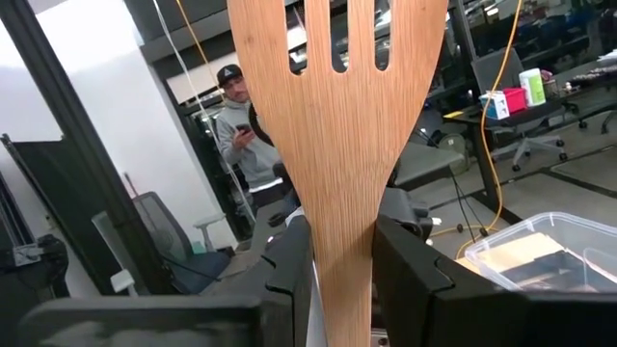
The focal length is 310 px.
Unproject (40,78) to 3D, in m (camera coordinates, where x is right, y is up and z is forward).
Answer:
(-0.422, 0.146, 0.477)

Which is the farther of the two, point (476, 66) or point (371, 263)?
point (476, 66)

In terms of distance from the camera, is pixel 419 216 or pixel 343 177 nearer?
pixel 343 177

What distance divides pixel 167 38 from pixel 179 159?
1.332 m

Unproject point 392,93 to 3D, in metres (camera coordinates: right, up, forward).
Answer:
(0.023, 0.023, 0.089)

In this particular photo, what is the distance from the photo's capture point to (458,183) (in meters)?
3.087

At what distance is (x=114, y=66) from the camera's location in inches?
128.24

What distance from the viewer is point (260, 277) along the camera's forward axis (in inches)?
2.54

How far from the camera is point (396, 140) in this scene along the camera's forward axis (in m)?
0.094

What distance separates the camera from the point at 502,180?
9.331 feet

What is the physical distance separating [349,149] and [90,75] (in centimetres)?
398.5

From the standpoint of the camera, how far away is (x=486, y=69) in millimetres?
2862

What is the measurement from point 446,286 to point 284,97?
0.065 metres

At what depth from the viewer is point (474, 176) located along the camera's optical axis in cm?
308.0

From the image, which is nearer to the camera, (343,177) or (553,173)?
(343,177)

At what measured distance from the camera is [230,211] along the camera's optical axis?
3.714 metres

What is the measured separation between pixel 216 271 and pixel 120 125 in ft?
6.976

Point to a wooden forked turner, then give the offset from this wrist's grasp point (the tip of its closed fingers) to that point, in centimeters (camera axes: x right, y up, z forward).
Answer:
[337, 125], offset (-0.4, 3.3, -1.6)
